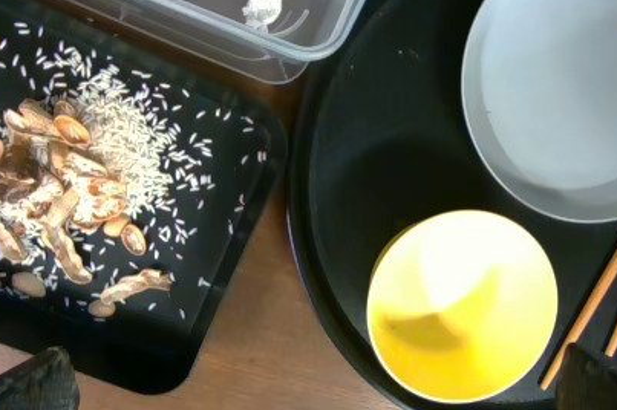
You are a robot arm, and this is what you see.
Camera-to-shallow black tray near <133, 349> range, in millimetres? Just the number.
324
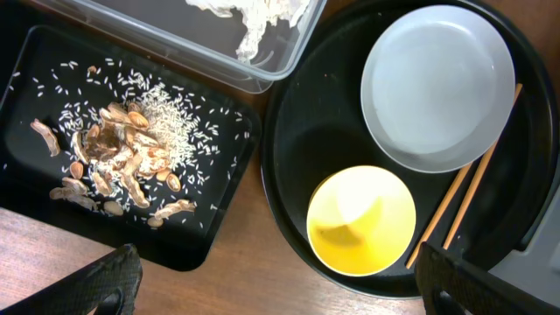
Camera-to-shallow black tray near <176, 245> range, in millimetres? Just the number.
325
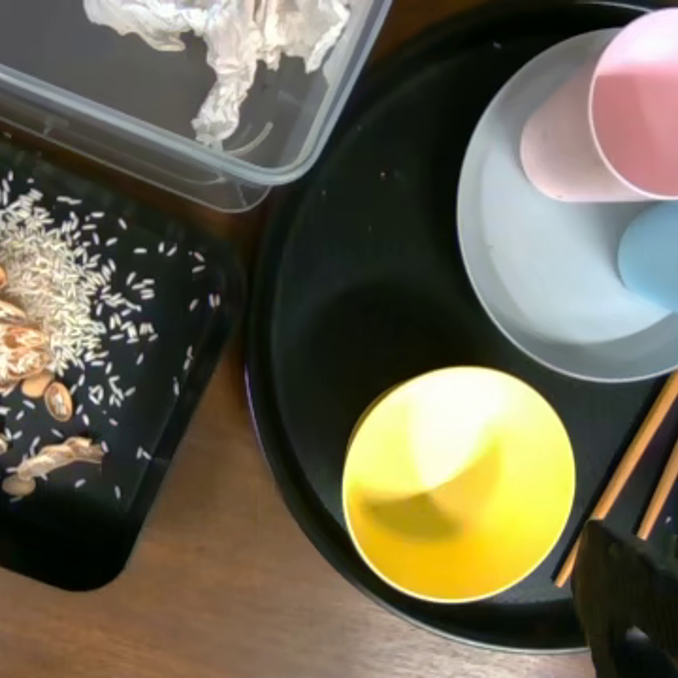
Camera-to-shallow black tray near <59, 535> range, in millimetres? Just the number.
326
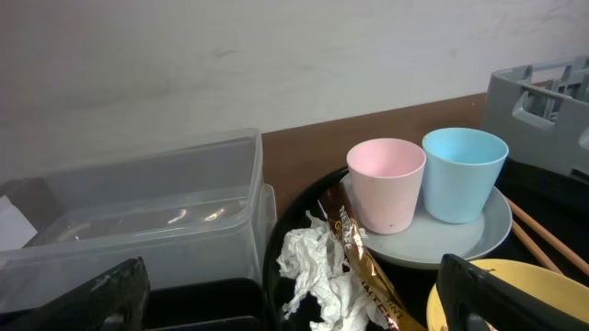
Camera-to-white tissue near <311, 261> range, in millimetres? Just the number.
271
